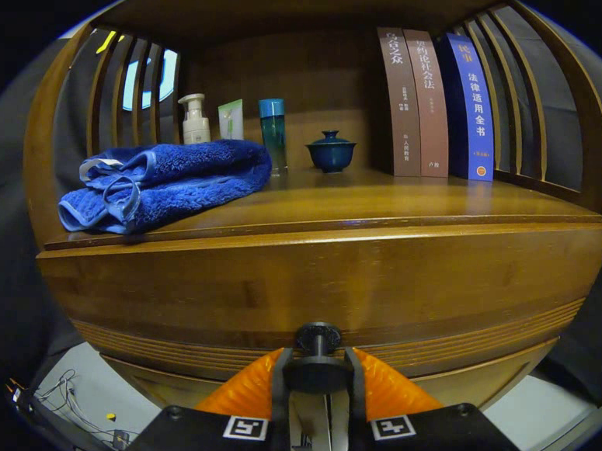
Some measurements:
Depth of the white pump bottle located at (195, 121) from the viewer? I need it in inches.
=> It's roughly 13.6 in from the lens.
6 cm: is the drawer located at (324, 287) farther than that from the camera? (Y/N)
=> Y
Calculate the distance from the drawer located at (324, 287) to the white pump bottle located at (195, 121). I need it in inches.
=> My estimate is 14.4 in.
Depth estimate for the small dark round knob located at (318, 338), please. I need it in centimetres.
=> The small dark round knob located at (318, 338) sits about 11.6 cm away.
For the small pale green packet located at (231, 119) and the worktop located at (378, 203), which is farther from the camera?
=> The small pale green packet.
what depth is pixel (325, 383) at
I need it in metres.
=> Around 0.093 m.
